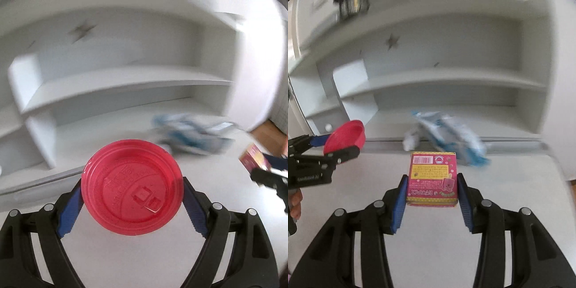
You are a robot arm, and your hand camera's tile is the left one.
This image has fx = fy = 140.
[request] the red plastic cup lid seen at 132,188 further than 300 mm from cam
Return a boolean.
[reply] false
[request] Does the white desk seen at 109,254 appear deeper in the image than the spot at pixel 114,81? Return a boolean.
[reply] false
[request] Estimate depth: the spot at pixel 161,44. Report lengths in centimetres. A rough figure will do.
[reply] 29 cm, roughly.
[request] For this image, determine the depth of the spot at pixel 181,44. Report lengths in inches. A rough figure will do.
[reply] 12 in, roughly.
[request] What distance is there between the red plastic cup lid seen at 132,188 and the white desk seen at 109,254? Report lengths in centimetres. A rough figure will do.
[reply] About 10 cm apart.
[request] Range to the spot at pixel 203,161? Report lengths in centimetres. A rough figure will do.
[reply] Depth: 23 cm.
